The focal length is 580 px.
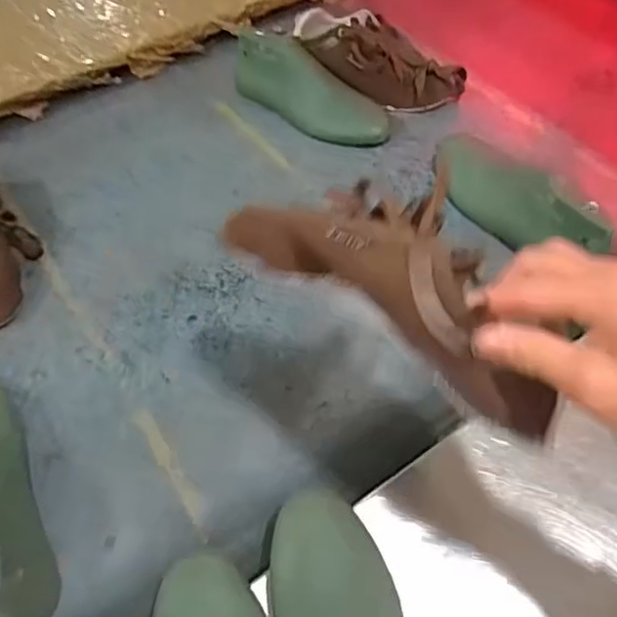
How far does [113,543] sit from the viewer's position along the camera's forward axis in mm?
503

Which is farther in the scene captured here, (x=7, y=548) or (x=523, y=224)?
(x=523, y=224)

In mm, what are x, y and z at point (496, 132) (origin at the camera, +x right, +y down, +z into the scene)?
(252, -237, 776)

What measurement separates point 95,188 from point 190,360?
0.307 metres

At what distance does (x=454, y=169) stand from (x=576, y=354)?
1.652 feet

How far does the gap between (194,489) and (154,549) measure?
0.192ft

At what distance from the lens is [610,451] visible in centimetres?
48.9

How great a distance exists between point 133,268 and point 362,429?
32.9 cm

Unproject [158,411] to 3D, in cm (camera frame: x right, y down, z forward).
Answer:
(-14.9, 10.2, 57.3)

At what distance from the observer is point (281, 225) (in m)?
0.353

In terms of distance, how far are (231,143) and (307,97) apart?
120 millimetres

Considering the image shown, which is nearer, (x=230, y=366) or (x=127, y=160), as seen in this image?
(x=230, y=366)

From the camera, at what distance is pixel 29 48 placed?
0.916 meters

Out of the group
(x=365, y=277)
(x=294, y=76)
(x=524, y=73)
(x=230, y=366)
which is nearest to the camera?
(x=365, y=277)

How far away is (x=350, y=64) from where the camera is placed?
795mm

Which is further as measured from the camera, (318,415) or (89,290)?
(89,290)

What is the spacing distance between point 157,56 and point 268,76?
0.204 m

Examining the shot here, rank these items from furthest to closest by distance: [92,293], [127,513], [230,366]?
[92,293], [230,366], [127,513]

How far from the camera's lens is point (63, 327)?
0.633 meters

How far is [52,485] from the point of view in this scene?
1.752ft

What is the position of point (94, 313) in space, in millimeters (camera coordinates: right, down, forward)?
(-238, 6, 642)

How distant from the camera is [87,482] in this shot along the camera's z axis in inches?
21.09

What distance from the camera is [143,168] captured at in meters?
0.778
